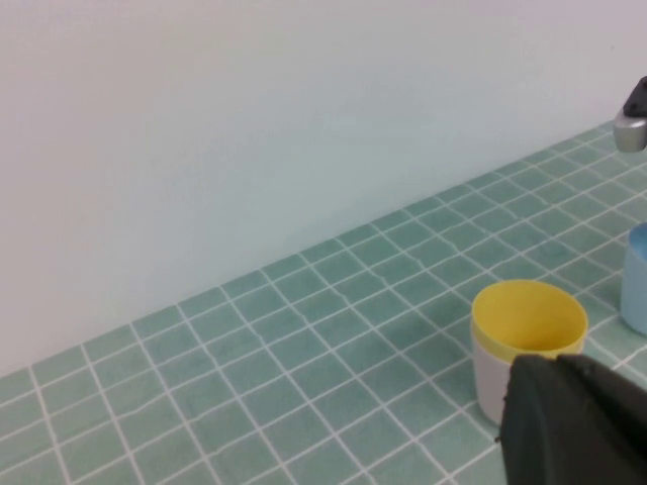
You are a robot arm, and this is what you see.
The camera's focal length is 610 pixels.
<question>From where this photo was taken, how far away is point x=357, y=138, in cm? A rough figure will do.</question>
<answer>Close to 65 centimetres.</answer>
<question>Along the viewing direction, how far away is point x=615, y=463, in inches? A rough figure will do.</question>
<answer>About 3 inches from the camera.</answer>
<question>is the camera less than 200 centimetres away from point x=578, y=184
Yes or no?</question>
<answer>Yes</answer>
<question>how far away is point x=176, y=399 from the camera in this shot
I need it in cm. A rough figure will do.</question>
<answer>Somewhere near 54 centimetres.</answer>
